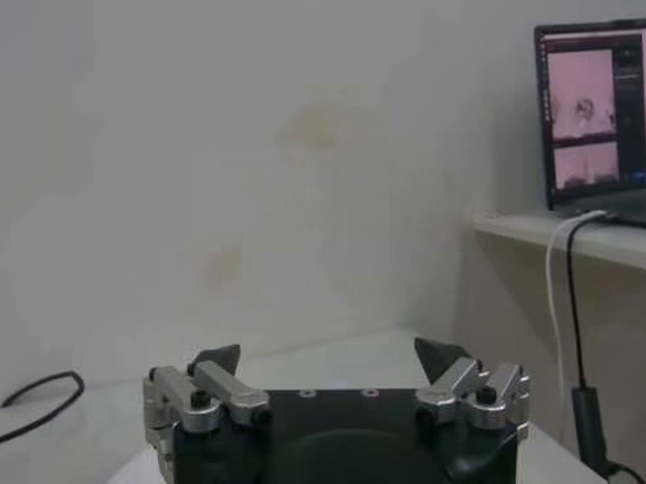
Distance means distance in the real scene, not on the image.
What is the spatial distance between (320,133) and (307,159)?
0.138ft

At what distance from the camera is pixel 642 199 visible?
0.613 metres

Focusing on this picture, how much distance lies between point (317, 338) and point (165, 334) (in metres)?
0.227

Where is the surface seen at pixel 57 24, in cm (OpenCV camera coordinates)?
(-32.5, -26.6, 51.9)

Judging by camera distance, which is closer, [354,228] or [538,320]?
[354,228]

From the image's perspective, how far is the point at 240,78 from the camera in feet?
1.924

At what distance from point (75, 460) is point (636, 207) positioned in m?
0.731

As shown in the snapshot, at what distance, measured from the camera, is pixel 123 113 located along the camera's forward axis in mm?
553

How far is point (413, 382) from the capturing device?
1.770 feet

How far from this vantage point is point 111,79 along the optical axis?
54.3 cm

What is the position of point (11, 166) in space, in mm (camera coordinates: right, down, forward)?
(-391, -95, 528)

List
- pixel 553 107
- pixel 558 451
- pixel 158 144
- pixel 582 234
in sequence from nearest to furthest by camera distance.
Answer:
pixel 558 451 < pixel 582 234 < pixel 158 144 < pixel 553 107

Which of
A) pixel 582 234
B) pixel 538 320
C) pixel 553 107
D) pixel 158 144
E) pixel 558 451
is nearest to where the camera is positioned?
pixel 558 451

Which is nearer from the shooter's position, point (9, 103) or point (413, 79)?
point (9, 103)

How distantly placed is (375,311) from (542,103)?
391 millimetres

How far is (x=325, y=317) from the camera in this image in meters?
0.672

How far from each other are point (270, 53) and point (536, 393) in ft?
2.434

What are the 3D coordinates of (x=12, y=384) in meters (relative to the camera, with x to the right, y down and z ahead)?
(-0.422, 0.194, 0.566)

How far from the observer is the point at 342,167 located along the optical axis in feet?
2.115

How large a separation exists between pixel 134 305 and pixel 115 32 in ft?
1.172

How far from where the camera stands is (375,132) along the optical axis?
2.133 feet

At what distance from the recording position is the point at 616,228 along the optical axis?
515mm

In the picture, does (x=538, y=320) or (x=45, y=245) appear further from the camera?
(x=538, y=320)
